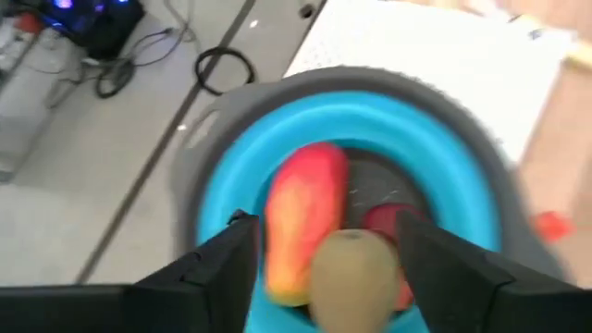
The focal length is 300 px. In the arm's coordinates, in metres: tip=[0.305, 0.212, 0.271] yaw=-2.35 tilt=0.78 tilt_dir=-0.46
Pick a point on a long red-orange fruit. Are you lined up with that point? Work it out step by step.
Long red-orange fruit: pixel (305, 208)
Where the gripper would land if it went straight down: (349, 243)
Offset right in the image: about -0.031 m
Offset up in the image: about 0.027 m
Image right, in the arm's axes = (cos(yaw), sin(yaw)) = (cos(-2.35), sin(-2.35)) = (-0.703, -0.711)
Image up, in the arm's axes = (-sin(yaw), cos(yaw)) = (0.711, -0.703)
Move = offset right * image right + offset up * image up = -0.031 * (-0.703, -0.711) + 0.027 * (0.711, -0.703) = (0.041, 0.003) m
New position = tip + move = (0.305, 0.212) + (0.041, 0.003) = (0.346, 0.215) m
Length of the move = sqrt(0.041^2 + 0.003^2) = 0.041 m
Lined up (within 0.02 m)? 0.041 >= 0.02, so no
